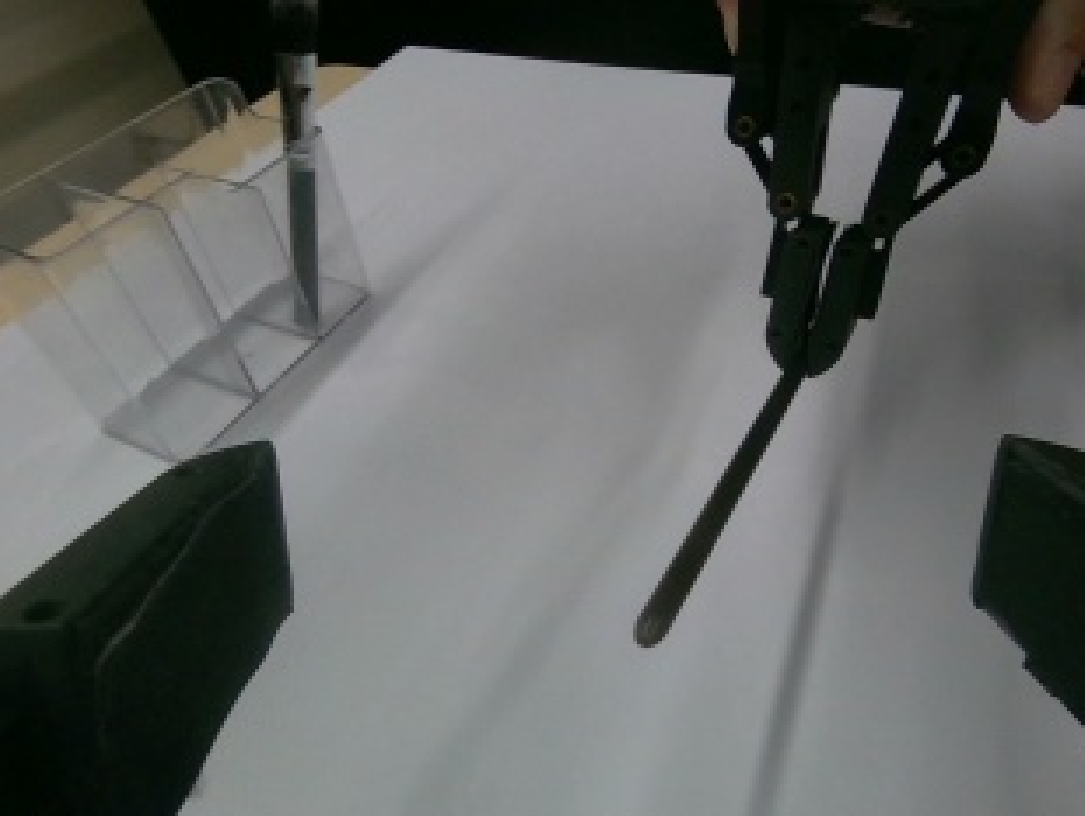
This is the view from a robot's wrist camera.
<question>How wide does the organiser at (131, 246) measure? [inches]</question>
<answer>5.3 inches wide.</answer>
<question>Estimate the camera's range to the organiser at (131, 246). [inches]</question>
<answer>Roughly 10.1 inches from the viewpoint.</answer>
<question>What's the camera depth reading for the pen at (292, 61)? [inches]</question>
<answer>The pen at (292, 61) sits about 11.7 inches away.</answer>
